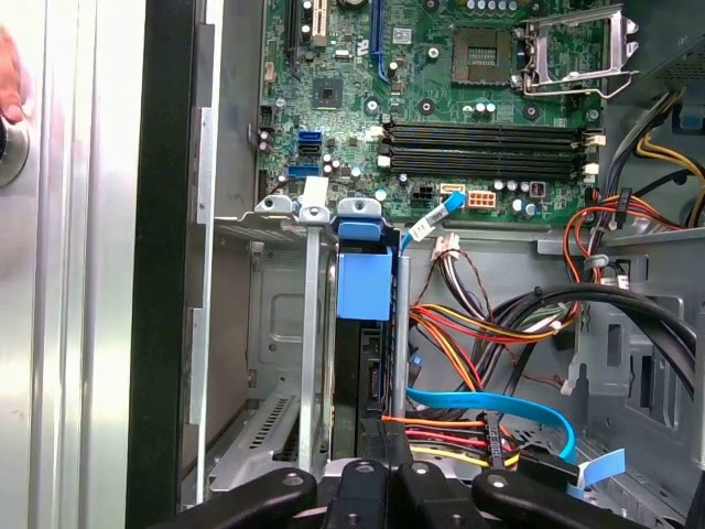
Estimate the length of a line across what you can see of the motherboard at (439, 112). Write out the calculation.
Actual span: about 24.1 cm
Opposite edges: (260, 112), (600, 112)
Span in the image = 600 - 260 = 340 px
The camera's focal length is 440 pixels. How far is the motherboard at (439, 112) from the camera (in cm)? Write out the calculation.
Distance = focal length * actual span / span in the image = 440 * 24.1 / 340 = 31.2 cm
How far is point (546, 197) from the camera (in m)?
0.308
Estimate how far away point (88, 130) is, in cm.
33.5
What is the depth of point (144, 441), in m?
0.158
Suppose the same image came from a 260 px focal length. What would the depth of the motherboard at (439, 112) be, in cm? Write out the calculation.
Distance = focal length * actual span / span in the image = 260 * 24.1 / 340 = 18.4 cm
